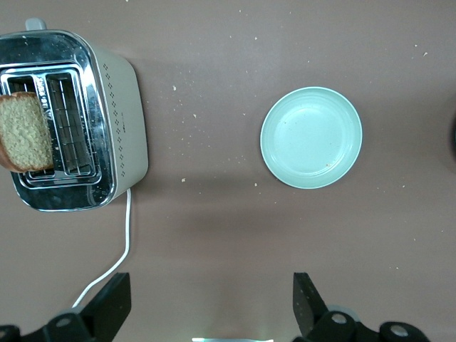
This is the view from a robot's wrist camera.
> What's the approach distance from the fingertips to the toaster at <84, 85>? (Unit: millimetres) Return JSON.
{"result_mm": 216}
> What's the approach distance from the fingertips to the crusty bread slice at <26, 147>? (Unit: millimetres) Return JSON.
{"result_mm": 209}
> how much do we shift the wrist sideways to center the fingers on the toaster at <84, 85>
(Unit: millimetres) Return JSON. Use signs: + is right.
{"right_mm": -185}
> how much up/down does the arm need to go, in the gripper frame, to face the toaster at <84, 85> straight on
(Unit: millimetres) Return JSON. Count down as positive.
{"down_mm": -161}
